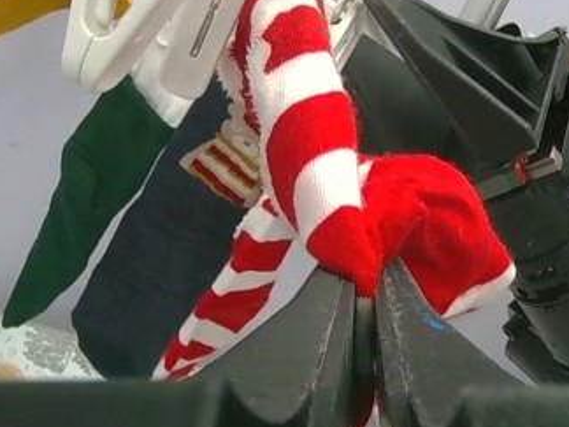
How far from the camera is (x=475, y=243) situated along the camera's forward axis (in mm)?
148

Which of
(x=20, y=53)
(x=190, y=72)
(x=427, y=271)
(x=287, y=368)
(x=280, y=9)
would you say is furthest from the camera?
(x=20, y=53)

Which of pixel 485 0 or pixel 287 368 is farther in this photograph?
pixel 485 0

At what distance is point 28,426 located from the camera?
1.36 inches

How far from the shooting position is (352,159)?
0.457 ft

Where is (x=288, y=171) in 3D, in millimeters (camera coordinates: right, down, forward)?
(1, -9, 141)

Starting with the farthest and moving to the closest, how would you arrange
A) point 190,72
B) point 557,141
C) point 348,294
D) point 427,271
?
point 557,141, point 190,72, point 427,271, point 348,294

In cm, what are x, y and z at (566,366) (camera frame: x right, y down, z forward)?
(14.0, 7.6, 33.1)

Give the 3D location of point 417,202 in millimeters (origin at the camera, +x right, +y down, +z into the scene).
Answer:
(27, -2, 139)

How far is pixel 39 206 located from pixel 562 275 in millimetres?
531

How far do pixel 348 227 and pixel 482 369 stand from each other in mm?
49

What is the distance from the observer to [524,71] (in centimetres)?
27.2

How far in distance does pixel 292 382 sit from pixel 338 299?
3.2cm

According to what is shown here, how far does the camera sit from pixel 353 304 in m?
0.114

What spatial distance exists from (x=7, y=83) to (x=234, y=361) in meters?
0.606

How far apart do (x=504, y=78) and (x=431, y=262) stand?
0.507 ft

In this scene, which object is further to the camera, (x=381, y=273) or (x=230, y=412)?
(x=381, y=273)

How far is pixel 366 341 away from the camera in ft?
0.372

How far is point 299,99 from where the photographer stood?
0.148 m

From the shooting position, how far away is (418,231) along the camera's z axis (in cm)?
14.0

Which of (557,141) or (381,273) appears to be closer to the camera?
(381,273)

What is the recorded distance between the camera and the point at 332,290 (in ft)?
0.377
